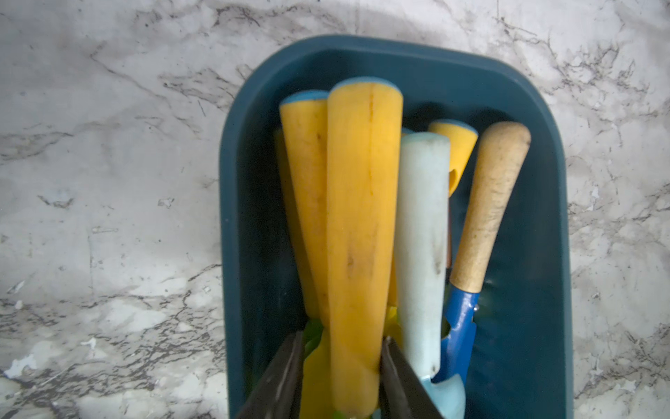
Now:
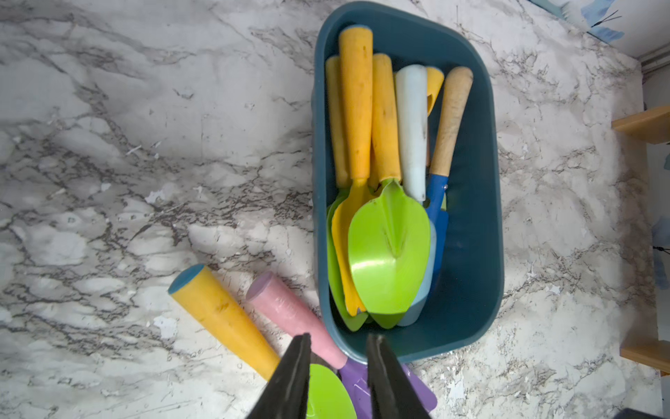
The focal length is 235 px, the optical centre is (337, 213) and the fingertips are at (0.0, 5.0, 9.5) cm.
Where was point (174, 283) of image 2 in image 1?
out of view
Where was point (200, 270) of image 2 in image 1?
out of view
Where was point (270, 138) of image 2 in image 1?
[202, 245]
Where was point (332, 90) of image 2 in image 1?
[285, 182]
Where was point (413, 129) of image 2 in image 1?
[419, 259]
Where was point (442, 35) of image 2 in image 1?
[478, 72]
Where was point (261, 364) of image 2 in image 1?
out of view
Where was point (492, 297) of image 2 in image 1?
out of view
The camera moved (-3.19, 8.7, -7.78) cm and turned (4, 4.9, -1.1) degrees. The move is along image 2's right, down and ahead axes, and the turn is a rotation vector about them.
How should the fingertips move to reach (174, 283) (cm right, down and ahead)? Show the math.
In image 1: out of view, so can't triangulate
Depth ≈ 15.1 cm
Right of the camera ≈ -10.5 cm
Down from the camera ≈ 4.2 cm
From the fingertips = (right, down, depth) - fingertips = (-10.5, 4.2, 15.1) - (0.0, 5.0, 9.5) = (-10.5, -0.8, 5.6) cm
Between the fingers? no
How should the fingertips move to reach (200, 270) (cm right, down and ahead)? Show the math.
In image 1: out of view, so can't triangulate
Depth ≈ 15.3 cm
Right of the camera ≈ -8.9 cm
Down from the camera ≈ 3.5 cm
From the fingertips = (right, down, depth) - fingertips = (-8.9, 3.5, 15.3) - (0.0, 5.0, 9.5) = (-8.9, -1.5, 5.8) cm
Between the fingers? no
